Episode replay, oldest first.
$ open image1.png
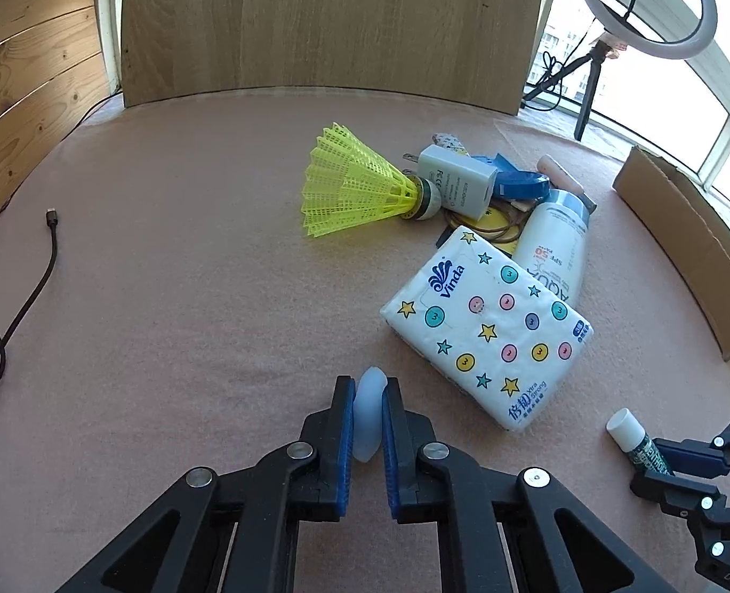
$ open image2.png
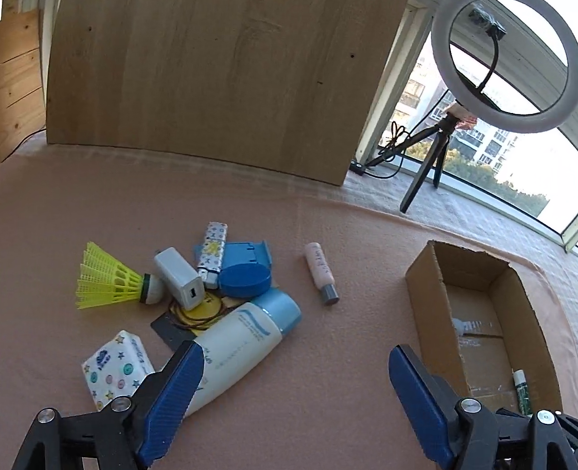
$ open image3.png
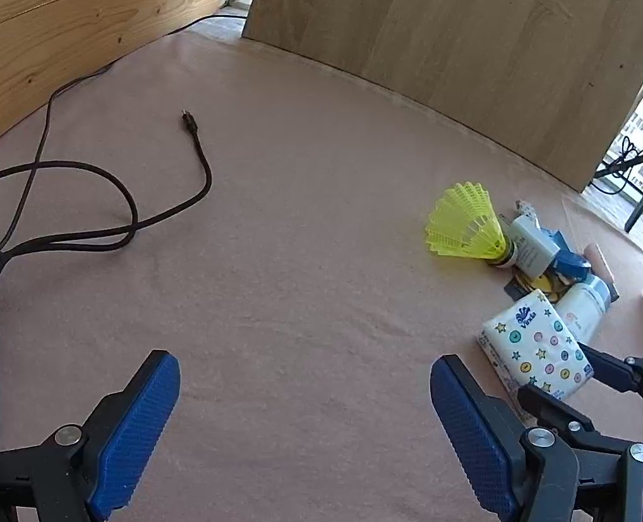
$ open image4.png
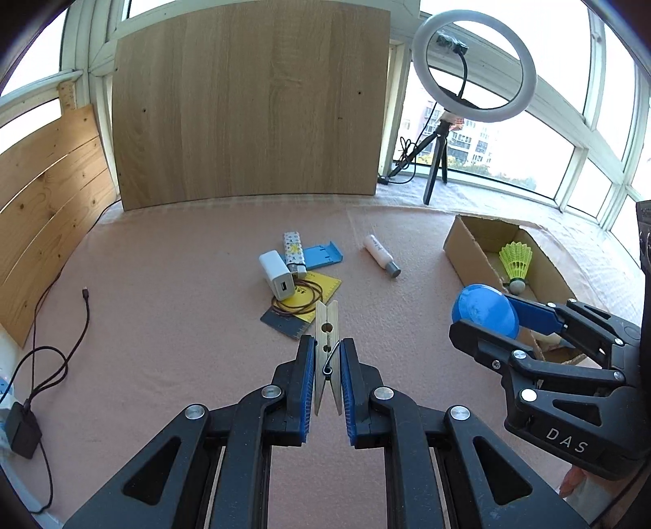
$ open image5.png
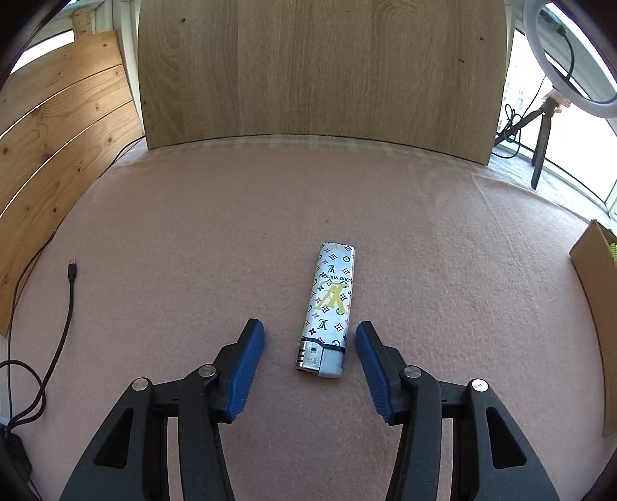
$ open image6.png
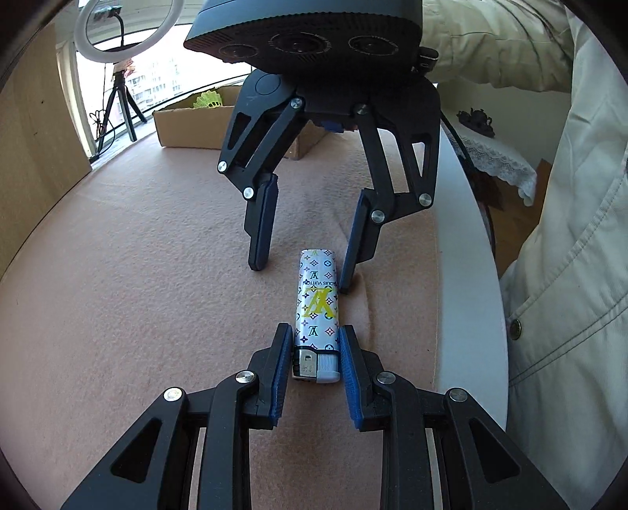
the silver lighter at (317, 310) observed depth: 129 mm
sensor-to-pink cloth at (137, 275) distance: 148 mm
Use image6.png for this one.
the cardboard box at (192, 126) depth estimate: 262 mm
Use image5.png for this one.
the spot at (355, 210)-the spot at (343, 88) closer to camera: the spot at (355, 210)
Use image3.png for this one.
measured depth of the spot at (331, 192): 298 mm
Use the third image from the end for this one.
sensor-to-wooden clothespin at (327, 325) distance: 130 mm
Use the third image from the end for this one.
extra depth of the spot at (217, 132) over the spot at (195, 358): 150 mm
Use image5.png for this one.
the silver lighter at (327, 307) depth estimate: 124 mm
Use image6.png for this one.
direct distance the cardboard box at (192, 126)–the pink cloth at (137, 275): 235 mm
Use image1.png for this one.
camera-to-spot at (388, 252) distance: 179 mm
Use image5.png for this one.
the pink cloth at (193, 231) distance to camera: 173 mm
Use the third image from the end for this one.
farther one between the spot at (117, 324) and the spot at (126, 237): the spot at (126, 237)
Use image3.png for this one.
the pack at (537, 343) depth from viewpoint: 220 mm
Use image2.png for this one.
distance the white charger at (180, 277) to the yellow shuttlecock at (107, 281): 64 mm
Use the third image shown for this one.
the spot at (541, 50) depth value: 401 mm
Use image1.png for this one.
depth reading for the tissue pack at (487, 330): 118 mm
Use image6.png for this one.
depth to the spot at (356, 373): 81 mm
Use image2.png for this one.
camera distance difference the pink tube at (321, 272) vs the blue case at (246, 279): 40 mm
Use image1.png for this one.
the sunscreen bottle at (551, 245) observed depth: 165 mm
